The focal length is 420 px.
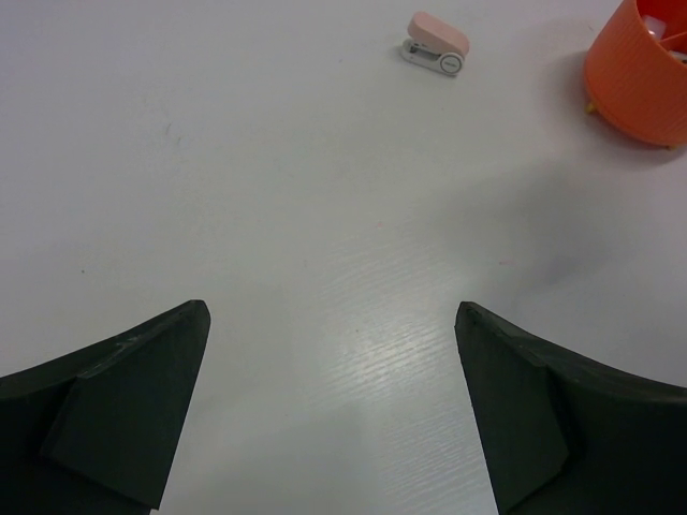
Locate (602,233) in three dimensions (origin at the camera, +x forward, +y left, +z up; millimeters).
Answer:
(370, -228, 27)

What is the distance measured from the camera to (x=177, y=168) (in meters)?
0.356

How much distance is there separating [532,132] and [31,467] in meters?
0.440

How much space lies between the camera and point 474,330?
0.415 feet

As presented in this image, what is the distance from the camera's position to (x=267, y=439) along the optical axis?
0.285 meters

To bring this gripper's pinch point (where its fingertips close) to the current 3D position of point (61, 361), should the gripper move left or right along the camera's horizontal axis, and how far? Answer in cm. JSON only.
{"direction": "left", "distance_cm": 5.7}

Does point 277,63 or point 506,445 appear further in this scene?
point 277,63

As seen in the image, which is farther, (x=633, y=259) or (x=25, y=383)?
(x=633, y=259)

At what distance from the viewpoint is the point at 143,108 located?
37.5 centimetres

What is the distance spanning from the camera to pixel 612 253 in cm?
36.3

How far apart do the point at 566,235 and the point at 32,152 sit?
0.463 metres

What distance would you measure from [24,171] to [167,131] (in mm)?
119

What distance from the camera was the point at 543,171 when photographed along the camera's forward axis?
0.389 m

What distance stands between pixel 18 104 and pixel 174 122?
0.446 ft

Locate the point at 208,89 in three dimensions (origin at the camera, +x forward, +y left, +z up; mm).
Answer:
(389, 128, 162)

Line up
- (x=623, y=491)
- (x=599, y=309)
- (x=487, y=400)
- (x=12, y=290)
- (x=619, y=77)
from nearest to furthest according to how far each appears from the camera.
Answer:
1. (x=623, y=491)
2. (x=487, y=400)
3. (x=12, y=290)
4. (x=599, y=309)
5. (x=619, y=77)

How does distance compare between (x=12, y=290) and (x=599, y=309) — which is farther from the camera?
(x=599, y=309)

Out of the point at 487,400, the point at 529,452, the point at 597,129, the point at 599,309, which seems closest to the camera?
the point at 529,452

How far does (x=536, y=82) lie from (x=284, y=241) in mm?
313

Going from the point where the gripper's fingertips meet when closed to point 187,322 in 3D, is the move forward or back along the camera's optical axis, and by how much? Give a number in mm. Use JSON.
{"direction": "back", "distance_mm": 18}

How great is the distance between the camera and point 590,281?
1.152ft

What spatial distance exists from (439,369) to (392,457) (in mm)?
71

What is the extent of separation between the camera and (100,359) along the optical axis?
9.1 centimetres

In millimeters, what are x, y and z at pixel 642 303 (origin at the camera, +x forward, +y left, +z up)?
(348, -248, -34)

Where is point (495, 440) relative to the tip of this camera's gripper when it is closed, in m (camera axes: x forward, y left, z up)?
(-0.039, -0.045, -0.031)

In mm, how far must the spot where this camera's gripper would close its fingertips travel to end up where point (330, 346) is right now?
169

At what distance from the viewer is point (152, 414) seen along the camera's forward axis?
0.109 m
